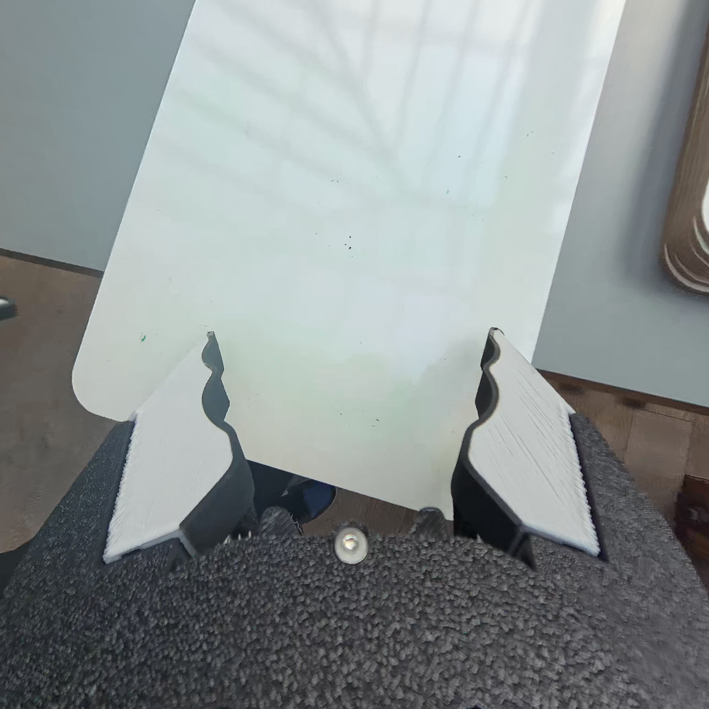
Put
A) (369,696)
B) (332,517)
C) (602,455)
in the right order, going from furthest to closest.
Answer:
(332,517) → (602,455) → (369,696)

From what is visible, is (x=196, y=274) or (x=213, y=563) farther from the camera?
(x=196, y=274)

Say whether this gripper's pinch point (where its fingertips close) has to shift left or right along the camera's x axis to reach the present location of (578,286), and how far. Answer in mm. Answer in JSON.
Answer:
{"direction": "right", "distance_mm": 115}

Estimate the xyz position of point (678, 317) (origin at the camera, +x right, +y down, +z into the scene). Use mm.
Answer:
(163, -19, 150)

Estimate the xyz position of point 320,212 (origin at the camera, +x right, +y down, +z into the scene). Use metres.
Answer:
(-0.018, -0.077, 0.161)

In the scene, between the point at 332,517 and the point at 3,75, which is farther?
the point at 332,517

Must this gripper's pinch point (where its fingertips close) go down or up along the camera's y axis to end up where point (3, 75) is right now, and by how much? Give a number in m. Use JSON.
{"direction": "up", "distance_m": 0.148}

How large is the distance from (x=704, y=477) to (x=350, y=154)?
49.33 inches

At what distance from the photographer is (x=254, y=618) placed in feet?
0.142

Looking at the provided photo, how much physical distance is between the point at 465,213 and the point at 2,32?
0.290m

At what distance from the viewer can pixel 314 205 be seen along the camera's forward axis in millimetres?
161

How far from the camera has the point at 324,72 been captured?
166mm

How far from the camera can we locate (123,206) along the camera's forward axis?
0.166 meters

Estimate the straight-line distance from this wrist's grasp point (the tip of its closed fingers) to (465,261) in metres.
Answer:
0.067

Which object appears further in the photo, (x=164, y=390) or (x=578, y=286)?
(x=578, y=286)

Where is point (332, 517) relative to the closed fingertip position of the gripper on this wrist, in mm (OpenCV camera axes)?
(-64, 483, 700)

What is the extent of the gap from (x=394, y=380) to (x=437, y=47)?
18.5cm

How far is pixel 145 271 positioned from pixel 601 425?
108.7cm

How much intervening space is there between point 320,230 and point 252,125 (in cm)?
7.2

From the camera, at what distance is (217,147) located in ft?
0.543

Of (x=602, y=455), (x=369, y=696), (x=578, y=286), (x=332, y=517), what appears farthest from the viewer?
(x=332, y=517)

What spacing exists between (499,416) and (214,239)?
0.533 ft

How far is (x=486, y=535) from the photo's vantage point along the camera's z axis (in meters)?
0.068

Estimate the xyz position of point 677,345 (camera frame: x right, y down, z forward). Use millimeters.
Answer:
(161, -4, 149)

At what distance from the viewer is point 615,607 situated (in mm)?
48

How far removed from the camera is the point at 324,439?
0.153 m

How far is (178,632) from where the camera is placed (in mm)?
42
